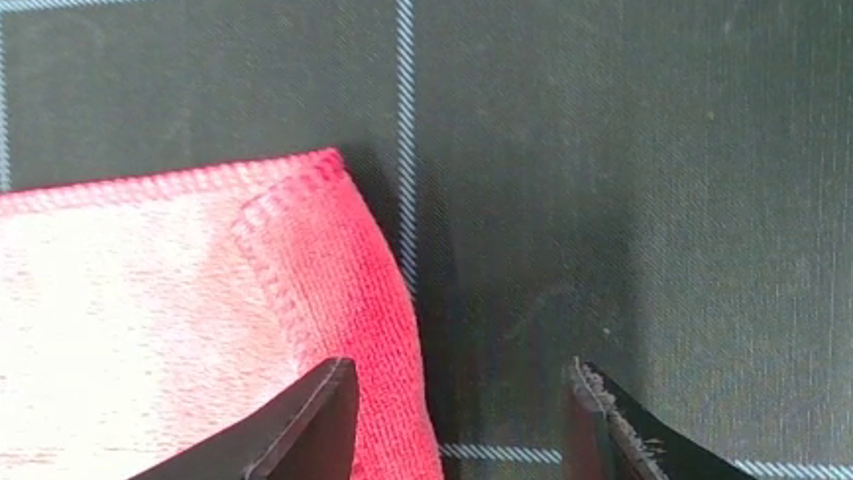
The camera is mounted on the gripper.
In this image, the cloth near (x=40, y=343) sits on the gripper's left.
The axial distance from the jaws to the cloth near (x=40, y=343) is 3.4 cm.
